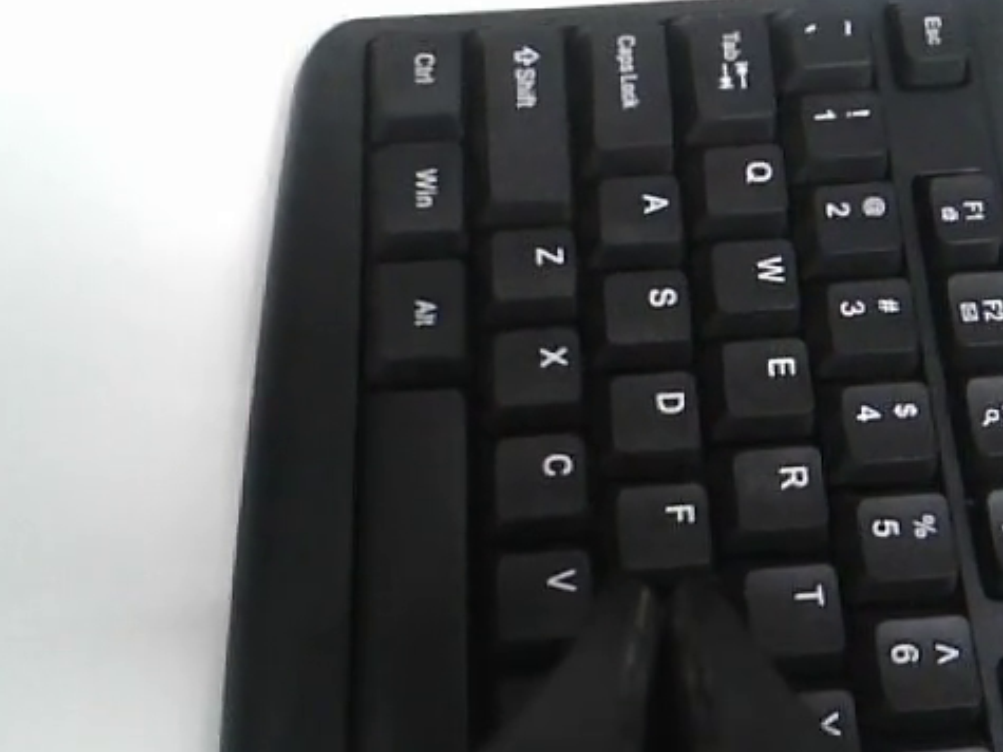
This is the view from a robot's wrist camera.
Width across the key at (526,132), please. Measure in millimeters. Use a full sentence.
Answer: Edge to edge, the key at (526,132) spans 15 mm.
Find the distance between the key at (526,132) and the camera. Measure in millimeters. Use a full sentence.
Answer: The key at (526,132) is at a depth of 186 mm.
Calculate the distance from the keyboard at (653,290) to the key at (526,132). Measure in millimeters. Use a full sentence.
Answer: The Euclidean distance from the keyboard at (653,290) to the key at (526,132) measures 38 mm.
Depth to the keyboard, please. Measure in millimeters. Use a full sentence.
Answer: Measured from the camera, the keyboard is 176 mm away.
